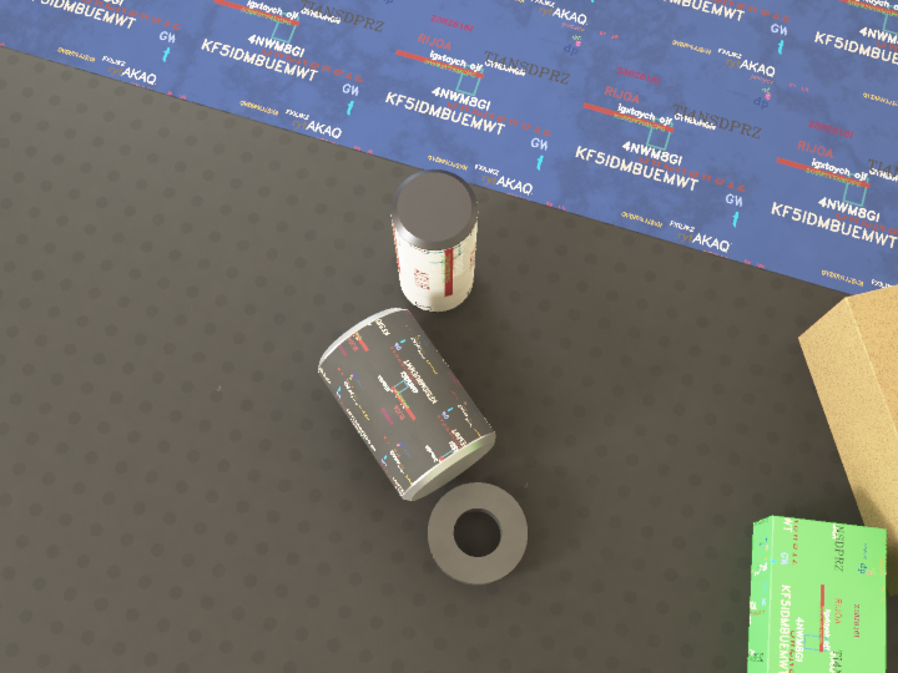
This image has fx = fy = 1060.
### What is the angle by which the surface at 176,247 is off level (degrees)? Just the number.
0

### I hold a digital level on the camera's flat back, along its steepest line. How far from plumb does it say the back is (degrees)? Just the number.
74

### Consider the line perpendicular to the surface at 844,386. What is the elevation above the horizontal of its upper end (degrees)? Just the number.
0

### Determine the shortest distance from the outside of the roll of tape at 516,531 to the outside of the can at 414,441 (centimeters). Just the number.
0.7

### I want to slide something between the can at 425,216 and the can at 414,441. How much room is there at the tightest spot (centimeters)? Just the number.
1.5

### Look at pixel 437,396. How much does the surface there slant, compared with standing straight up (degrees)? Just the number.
65

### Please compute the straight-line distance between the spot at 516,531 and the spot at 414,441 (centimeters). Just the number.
9.9

